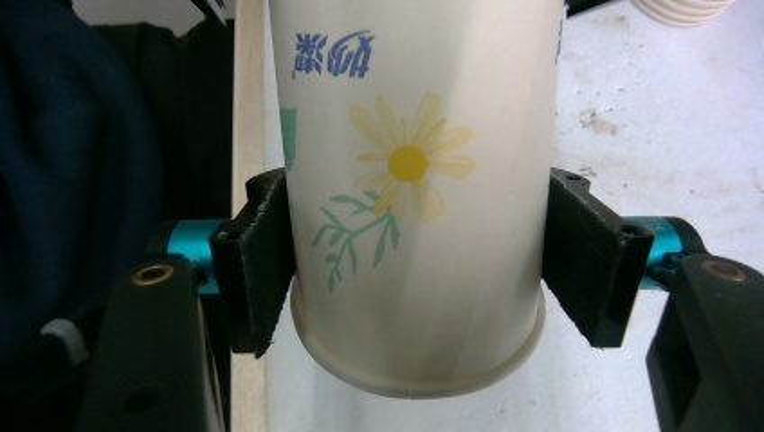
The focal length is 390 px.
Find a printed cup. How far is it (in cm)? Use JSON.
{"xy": [417, 80], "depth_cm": 7.0}
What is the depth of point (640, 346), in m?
0.177
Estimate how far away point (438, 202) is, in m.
0.077
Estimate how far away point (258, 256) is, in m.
0.080
